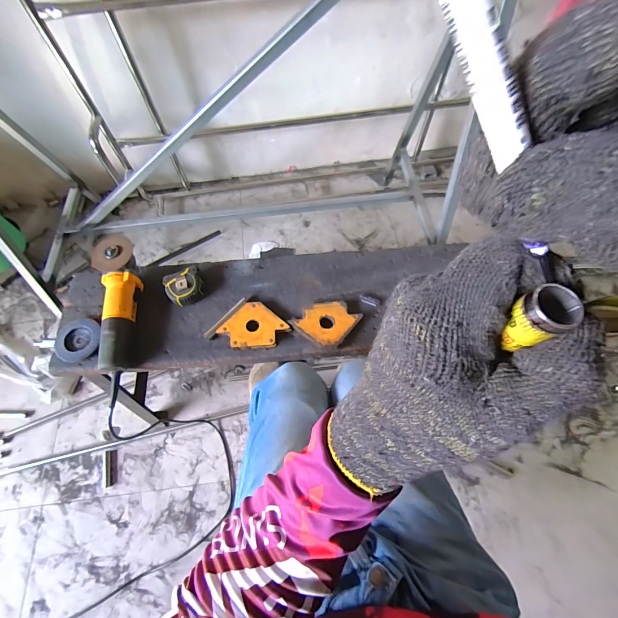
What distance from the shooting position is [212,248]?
1.252m

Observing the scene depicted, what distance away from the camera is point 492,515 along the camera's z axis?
0.865 m

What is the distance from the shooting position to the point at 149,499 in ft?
2.890

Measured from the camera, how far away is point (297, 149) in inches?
53.58

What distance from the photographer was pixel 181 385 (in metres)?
1.023

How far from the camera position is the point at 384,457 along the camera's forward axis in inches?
6.80

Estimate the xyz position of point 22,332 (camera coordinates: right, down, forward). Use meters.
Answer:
(-0.933, 0.077, 1.043)

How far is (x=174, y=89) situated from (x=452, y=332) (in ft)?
4.353

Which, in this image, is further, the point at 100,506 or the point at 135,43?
the point at 135,43

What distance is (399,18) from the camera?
1021 millimetres

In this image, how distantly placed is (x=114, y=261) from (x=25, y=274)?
0.402 meters

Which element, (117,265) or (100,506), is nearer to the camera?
(117,265)

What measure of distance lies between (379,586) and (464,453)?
0.308 meters

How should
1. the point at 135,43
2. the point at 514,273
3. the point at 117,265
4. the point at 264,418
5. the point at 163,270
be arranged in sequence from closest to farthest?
the point at 514,273 < the point at 264,418 < the point at 117,265 < the point at 163,270 < the point at 135,43

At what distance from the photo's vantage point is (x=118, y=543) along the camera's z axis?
2.761 feet

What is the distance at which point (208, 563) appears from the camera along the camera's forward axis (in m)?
0.241

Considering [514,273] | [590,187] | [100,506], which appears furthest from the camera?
[100,506]

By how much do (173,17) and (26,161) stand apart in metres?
0.769

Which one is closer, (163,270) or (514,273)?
(514,273)

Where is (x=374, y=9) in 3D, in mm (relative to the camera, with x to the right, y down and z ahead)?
(194, -888, 1002)

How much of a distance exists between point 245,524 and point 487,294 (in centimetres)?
22.3

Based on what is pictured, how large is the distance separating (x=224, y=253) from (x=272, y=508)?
111.3 centimetres

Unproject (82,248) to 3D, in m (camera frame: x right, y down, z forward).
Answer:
(-0.863, -0.229, 1.231)
